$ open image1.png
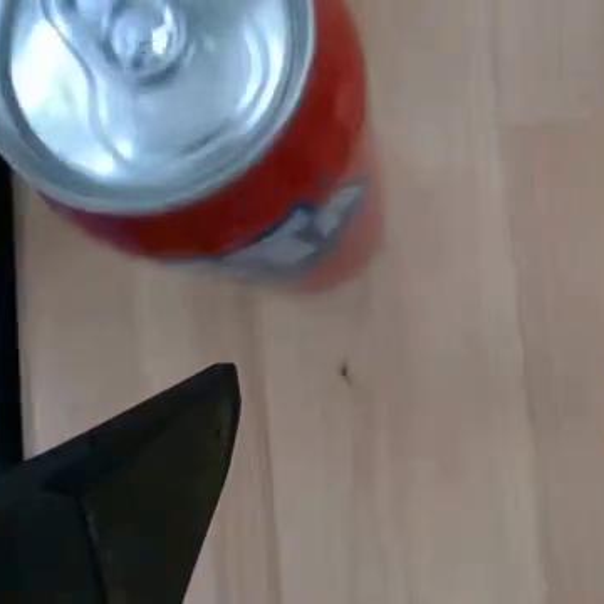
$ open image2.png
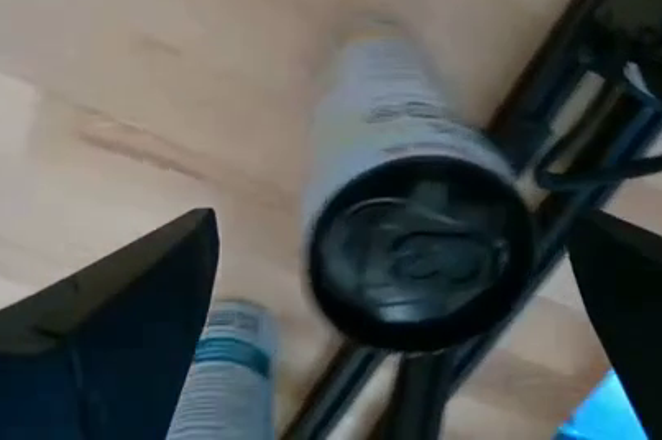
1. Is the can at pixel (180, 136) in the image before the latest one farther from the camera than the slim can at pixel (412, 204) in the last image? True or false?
False
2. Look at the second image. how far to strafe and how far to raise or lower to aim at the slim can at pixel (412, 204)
0.3 cm to the right, 0.2 cm up
